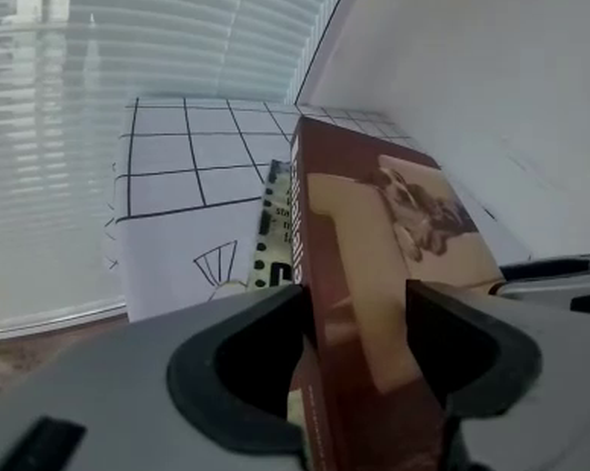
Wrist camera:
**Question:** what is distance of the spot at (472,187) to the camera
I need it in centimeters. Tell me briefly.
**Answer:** The camera is 42.7 cm from the spot at (472,187).

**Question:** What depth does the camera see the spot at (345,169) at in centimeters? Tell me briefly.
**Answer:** Estimated at 13.2 cm.

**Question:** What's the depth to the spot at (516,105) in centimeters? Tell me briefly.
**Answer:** I'd estimate 27.9 cm.

